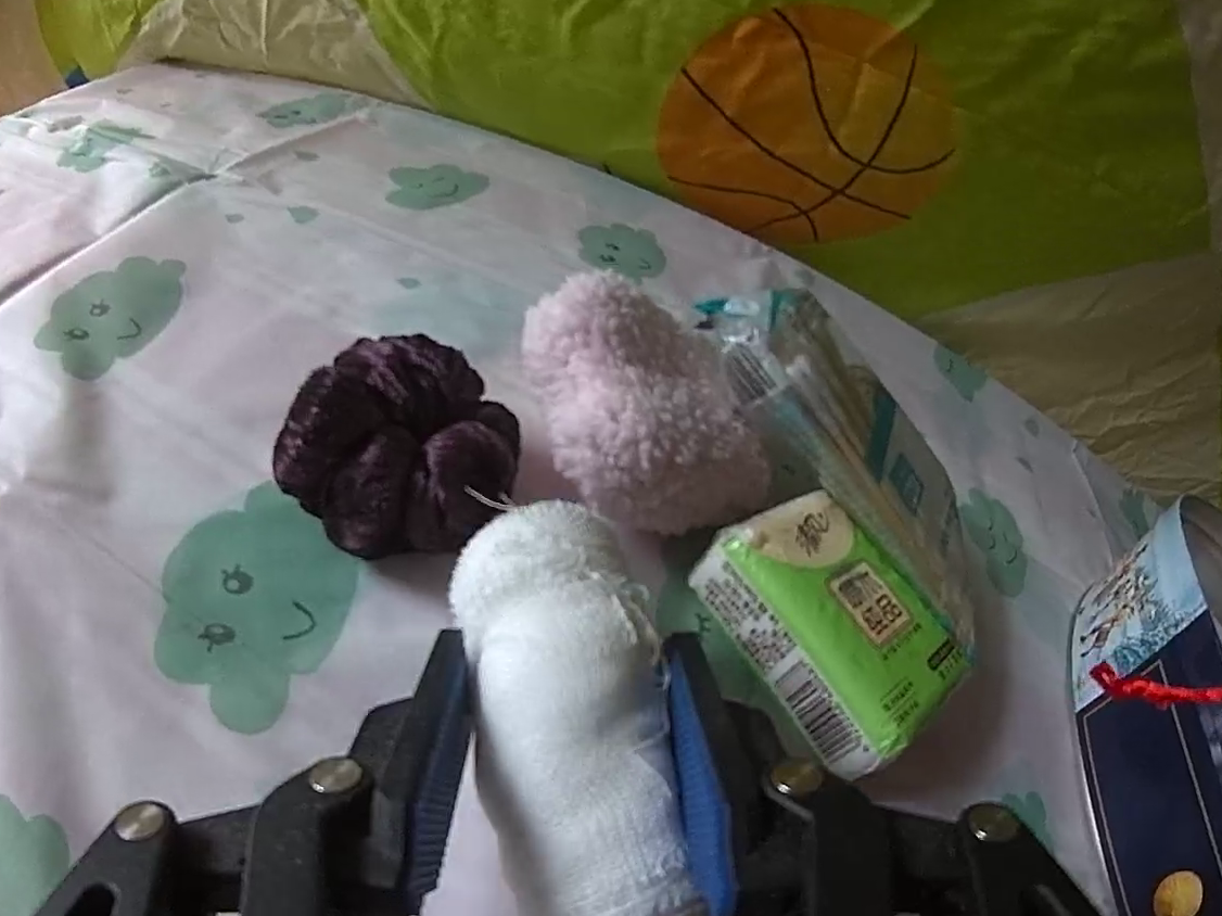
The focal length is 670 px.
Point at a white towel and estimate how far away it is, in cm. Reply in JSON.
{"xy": [575, 778], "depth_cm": 9.2}
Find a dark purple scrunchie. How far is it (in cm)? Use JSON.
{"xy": [389, 431], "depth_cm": 14.2}
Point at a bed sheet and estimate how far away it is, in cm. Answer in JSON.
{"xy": [9, 392], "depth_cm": 14.2}
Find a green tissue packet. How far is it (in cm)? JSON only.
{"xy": [811, 597], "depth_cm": 14.7}
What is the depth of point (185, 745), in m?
0.11
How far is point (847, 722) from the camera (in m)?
0.14
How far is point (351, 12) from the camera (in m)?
0.29
